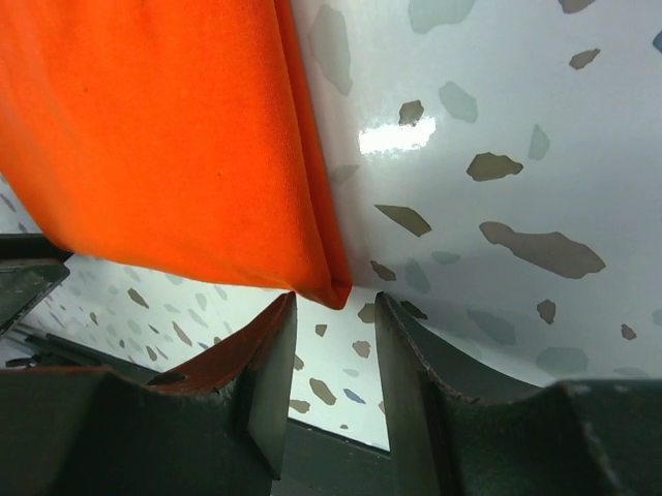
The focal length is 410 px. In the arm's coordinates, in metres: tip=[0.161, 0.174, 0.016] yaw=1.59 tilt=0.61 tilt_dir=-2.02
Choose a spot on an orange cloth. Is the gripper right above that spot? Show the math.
Orange cloth: pixel (159, 144)
Spot straight below the gripper: (335, 303)
Gap right in the picture ≈ -0.059 m
Gap up in the picture ≈ 0.053 m
Picture right, in the arm's axes = (cos(yaw), sin(yaw)) = (cos(1.59), sin(1.59)) = (-0.019, 1.000)
Picture up, in the arm's axes = (-sin(yaw), cos(yaw)) = (-1.000, -0.019)
Move = gap right * picture right + gap up * picture up = -0.059 * (-0.019, 1.000) + 0.053 * (-1.000, -0.019) = (-0.052, -0.060) m
New position = tip + move = (0.161, 0.174) + (-0.052, -0.060) = (0.109, 0.114) m
Length of the move = sqrt((-0.052)^2 + (-0.060)^2) = 0.079 m
Lined up (within 0.02 m)? 0.079 >= 0.02, so no
